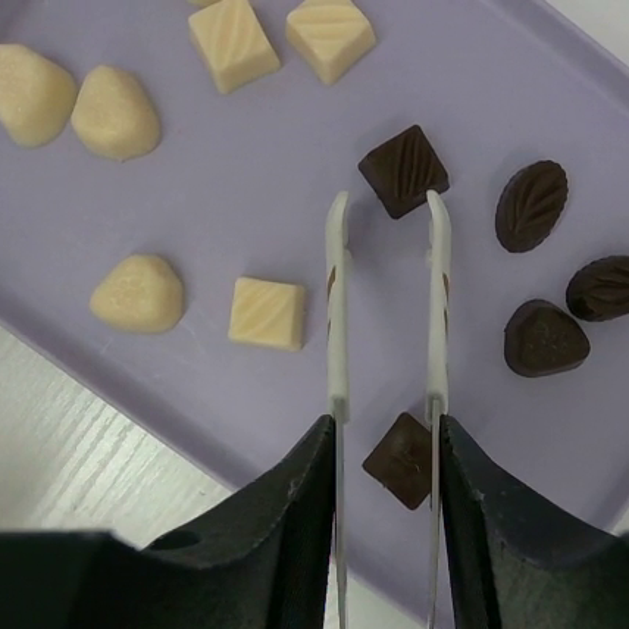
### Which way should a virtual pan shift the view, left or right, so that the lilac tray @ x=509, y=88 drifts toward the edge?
left

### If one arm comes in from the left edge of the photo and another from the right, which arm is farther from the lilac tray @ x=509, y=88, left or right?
left

